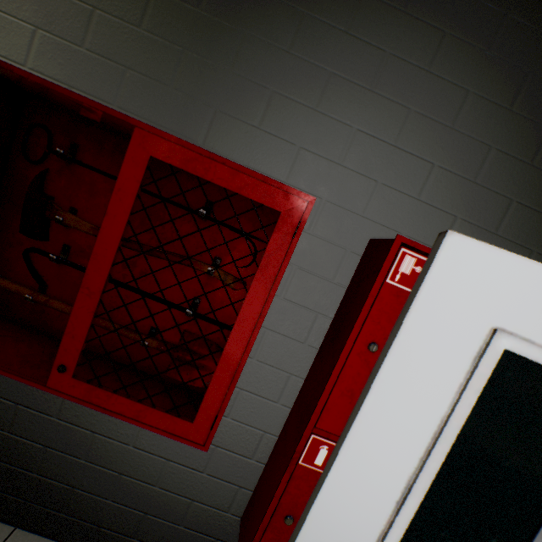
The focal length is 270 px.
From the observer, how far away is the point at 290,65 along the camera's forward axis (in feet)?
3.83

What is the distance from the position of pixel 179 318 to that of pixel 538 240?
1718mm

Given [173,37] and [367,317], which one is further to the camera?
[173,37]

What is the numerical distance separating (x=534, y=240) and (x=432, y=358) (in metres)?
1.10

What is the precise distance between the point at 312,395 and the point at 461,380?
2.12 ft

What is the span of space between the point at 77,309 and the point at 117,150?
0.71 m

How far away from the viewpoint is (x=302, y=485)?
3.57ft

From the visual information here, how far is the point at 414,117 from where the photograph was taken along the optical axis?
3.92 ft

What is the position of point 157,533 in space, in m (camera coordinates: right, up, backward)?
(-0.60, -1.39, -1.44)

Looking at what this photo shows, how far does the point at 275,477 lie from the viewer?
119cm

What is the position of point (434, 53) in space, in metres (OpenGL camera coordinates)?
(0.70, 0.93, -1.16)

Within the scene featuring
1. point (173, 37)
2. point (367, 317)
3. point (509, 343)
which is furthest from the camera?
point (173, 37)

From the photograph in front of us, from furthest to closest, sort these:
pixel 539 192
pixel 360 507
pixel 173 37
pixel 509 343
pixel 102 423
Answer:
1. pixel 102 423
2. pixel 539 192
3. pixel 173 37
4. pixel 360 507
5. pixel 509 343

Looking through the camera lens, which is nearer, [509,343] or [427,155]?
[509,343]

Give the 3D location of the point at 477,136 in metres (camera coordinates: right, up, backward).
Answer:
(0.92, 0.60, -1.20)

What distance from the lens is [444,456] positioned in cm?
64

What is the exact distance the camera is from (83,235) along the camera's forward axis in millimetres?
1237

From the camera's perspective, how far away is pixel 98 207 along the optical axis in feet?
4.01

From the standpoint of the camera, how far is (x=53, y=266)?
1254mm

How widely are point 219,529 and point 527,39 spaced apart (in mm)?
2741

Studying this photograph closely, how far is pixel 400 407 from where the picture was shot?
2.19 feet

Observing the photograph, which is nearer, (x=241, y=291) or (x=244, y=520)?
(x=241, y=291)

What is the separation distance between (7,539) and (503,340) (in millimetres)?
2343
